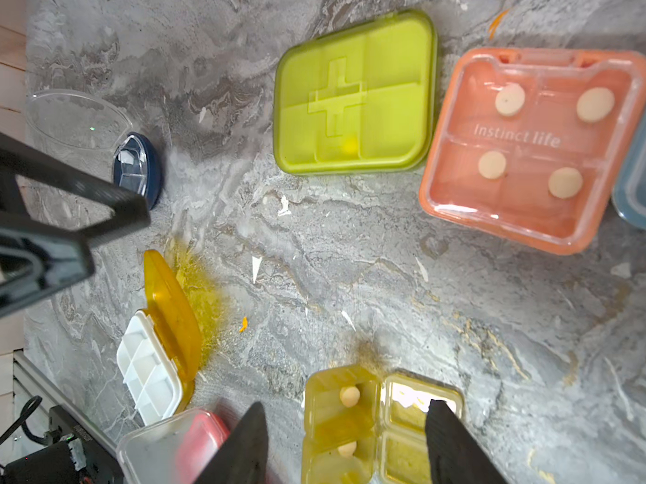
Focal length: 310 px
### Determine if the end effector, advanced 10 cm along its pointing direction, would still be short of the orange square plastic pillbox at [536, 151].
nope

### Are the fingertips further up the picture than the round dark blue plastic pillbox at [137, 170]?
nope

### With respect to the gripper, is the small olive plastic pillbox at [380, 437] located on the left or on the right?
right

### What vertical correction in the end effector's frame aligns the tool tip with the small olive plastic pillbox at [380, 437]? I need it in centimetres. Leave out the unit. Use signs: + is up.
-8.1

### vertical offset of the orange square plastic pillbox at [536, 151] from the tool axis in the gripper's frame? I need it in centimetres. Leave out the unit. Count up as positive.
+6.3

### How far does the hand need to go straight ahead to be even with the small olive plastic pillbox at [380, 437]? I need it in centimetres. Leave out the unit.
4.9

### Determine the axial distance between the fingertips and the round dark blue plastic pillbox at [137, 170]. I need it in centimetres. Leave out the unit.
21.8

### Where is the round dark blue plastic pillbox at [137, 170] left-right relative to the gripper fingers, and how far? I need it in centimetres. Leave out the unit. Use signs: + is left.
+19.7

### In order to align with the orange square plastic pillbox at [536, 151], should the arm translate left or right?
right

